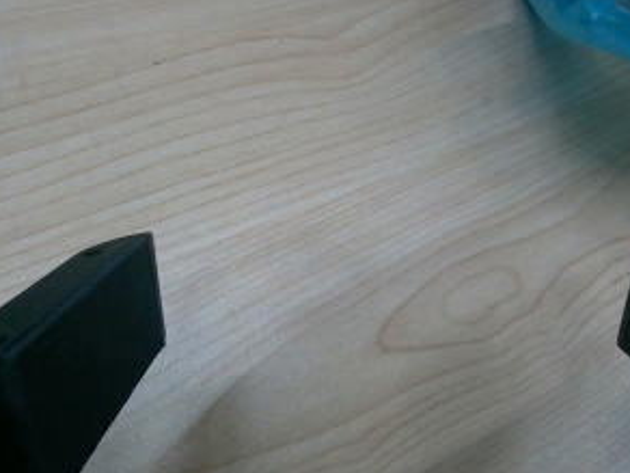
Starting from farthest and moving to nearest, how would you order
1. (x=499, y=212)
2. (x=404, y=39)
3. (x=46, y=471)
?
(x=404, y=39) → (x=499, y=212) → (x=46, y=471)

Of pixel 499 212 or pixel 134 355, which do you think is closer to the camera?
pixel 134 355

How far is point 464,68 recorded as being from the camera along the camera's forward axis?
177 millimetres

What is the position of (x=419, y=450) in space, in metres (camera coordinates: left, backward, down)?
(-0.024, -0.104, 0.048)

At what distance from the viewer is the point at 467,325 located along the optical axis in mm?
120

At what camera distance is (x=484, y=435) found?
105 mm

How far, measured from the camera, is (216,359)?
0.117 m

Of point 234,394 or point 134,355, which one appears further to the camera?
point 234,394

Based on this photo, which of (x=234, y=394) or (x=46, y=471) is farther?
(x=234, y=394)

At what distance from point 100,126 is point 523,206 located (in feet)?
0.460

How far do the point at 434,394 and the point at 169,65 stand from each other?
0.147m

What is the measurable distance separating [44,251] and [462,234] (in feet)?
0.390

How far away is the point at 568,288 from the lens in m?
0.125

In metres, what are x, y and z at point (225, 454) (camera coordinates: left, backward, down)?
(0.020, -0.105, 0.049)

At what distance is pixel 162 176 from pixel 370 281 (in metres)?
0.073

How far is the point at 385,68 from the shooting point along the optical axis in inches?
6.96

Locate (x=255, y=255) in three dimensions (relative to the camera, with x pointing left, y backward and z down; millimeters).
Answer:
(16, -133, 5)

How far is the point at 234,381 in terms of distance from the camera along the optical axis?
11.4cm

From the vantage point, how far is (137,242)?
0.282 feet

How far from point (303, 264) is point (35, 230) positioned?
0.078 metres

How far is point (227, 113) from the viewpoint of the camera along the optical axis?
0.164 m

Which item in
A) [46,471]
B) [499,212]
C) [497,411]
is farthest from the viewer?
[499,212]

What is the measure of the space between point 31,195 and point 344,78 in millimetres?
110
